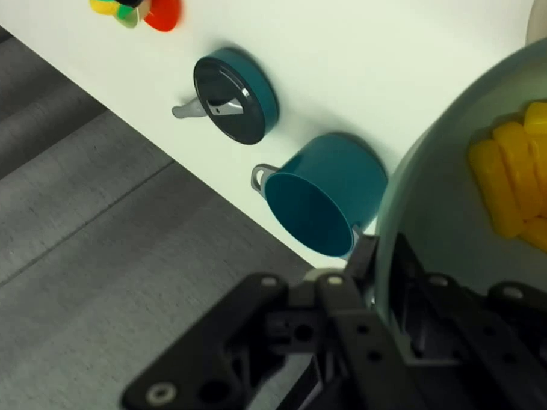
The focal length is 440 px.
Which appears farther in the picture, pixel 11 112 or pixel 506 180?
pixel 11 112

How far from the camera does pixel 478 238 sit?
190 mm

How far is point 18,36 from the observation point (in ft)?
3.033

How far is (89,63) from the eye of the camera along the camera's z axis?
782mm

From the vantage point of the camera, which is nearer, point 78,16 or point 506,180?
point 506,180

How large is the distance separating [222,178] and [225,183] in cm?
1.1

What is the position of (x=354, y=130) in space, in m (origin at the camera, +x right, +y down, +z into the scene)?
(0.084, -0.077, 0.454)

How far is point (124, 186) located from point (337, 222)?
64.1 centimetres

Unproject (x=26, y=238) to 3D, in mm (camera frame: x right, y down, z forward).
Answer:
(-498, 68, 915)

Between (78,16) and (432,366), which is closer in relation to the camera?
(432,366)

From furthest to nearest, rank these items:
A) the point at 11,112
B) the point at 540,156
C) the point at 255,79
the point at 11,112
the point at 255,79
the point at 540,156

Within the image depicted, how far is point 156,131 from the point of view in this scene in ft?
2.591

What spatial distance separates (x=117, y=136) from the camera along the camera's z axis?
1052 mm

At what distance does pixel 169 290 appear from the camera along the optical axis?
36.50 inches

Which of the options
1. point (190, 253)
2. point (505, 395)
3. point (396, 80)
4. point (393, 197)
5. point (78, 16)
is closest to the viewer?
point (505, 395)

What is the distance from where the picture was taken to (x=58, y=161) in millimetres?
996

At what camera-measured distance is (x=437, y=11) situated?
0.313 metres

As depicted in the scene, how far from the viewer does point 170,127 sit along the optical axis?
2.422 ft

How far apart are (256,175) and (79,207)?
0.607 metres

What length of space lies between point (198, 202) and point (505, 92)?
2.949 ft

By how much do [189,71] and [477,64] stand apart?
0.379 m

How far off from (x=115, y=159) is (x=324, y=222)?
67.3 cm

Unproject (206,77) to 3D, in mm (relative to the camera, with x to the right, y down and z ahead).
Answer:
(-78, -149, 520)
